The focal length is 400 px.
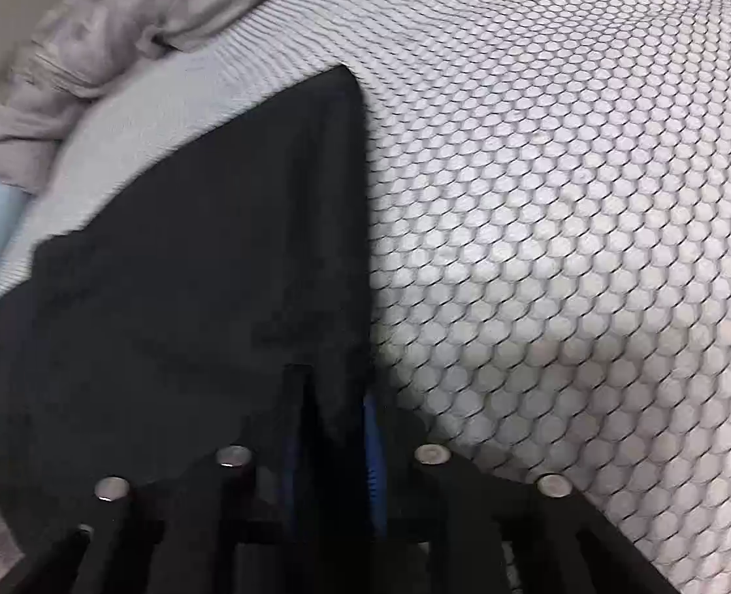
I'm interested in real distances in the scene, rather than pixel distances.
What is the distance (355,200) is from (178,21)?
18.84 inches

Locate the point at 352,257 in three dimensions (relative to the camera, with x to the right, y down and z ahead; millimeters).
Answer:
(-5, -16, 162)

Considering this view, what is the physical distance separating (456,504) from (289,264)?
12.9cm

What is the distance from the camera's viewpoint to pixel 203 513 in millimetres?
63

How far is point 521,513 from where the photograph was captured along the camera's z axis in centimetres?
6.5

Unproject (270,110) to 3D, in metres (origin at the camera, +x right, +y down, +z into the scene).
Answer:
(-0.055, -0.112, 0.220)

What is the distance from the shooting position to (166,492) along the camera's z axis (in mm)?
67

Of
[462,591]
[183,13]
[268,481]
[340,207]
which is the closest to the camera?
[462,591]

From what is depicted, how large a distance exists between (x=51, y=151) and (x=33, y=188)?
0.083 metres

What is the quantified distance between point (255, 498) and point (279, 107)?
0.213 m

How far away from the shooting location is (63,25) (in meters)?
0.499

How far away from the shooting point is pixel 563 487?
6.9cm

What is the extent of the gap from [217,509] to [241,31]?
48.4 centimetres

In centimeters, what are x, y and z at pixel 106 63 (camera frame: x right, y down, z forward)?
(-42.3, -39.0, 48.7)

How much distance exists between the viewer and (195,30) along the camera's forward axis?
42.3 centimetres

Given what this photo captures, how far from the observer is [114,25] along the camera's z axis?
43.4 centimetres

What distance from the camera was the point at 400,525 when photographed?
0.066 m

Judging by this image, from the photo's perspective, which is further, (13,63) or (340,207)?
(13,63)

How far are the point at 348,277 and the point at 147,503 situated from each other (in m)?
0.112

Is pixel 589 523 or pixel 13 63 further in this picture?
pixel 13 63

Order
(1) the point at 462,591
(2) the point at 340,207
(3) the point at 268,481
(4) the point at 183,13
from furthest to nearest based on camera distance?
(4) the point at 183,13
(2) the point at 340,207
(3) the point at 268,481
(1) the point at 462,591

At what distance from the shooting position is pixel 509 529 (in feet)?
0.214

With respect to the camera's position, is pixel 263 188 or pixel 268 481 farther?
pixel 263 188
